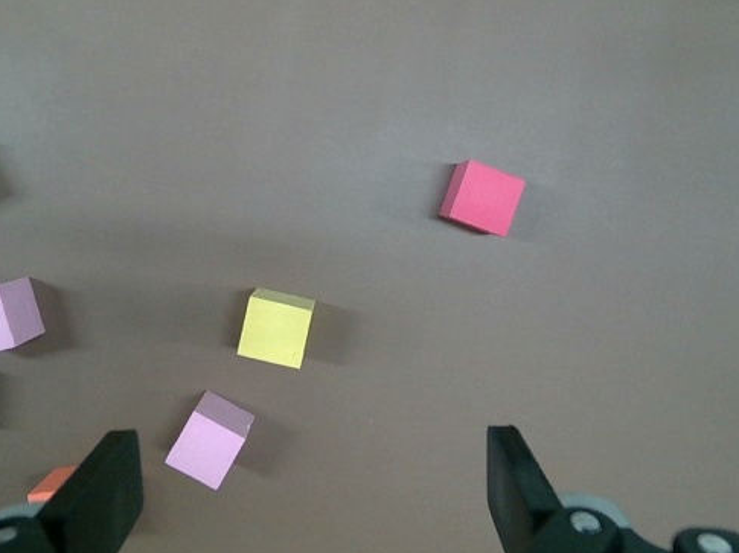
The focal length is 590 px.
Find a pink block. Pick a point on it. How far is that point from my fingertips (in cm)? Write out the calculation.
Where the fingertips would meet: at (314, 435), depth ≈ 16.4 cm
Pink block: at (211, 442), depth ≈ 57.4 cm
Ahead = object depth − fingertip depth = 57.4 − 16.4 = 41.0 cm
Right of the fingertips ≈ -12.9 cm
Down from the fingertips ≈ 15.7 cm
Distance = √(ahead² + right² + down²) = √(41.0² + (-12.9)² + 15.7²) = 45.8 cm
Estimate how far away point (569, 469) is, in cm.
64.4
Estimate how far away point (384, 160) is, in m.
0.628
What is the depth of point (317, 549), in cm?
64.4
